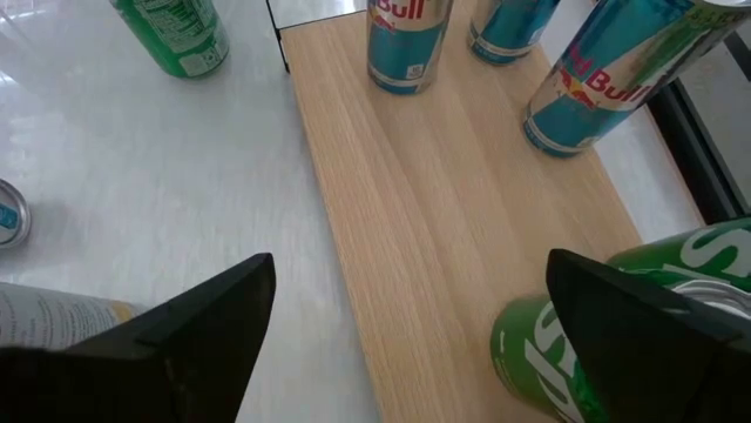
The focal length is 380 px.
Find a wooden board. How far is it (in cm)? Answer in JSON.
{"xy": [454, 205], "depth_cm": 25.5}
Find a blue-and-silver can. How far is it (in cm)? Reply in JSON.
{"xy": [509, 21], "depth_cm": 25.1}
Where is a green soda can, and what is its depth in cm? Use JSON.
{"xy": [176, 25], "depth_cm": 27.6}
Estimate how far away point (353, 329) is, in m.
0.273
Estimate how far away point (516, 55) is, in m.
0.280
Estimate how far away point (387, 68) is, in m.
0.257
